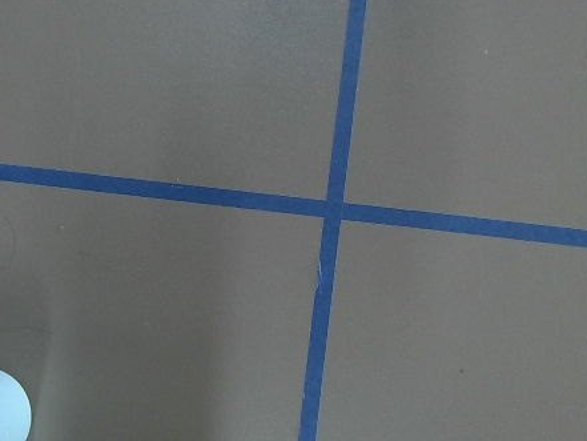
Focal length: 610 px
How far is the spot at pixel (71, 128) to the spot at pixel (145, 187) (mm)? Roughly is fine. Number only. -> 57
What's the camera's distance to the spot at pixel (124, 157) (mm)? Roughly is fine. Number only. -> 361
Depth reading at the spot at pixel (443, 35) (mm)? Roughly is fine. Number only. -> 376
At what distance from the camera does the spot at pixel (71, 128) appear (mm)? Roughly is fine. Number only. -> 360
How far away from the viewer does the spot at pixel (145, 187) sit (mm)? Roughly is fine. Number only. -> 360
